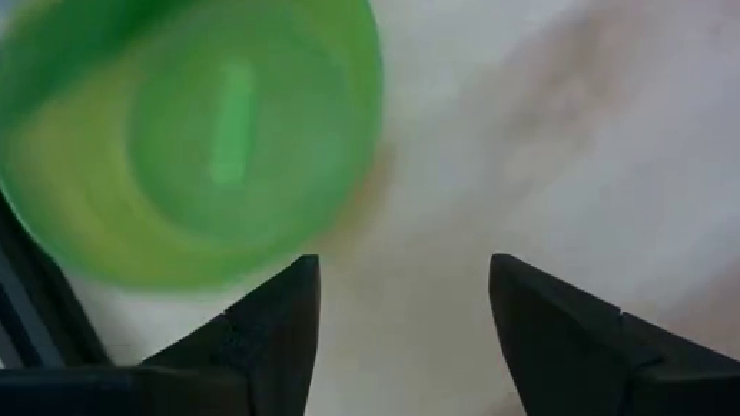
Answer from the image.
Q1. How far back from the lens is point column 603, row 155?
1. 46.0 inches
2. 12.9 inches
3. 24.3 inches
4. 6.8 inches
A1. 4.

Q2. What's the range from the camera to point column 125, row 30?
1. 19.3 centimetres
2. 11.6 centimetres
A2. 1.

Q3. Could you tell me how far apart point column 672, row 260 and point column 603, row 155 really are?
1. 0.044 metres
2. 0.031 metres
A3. 1.

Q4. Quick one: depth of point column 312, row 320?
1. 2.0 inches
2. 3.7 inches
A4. 2.

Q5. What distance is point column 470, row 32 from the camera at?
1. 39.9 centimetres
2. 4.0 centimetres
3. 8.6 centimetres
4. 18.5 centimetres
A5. 4.

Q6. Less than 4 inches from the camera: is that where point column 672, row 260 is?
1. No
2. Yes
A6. 1.

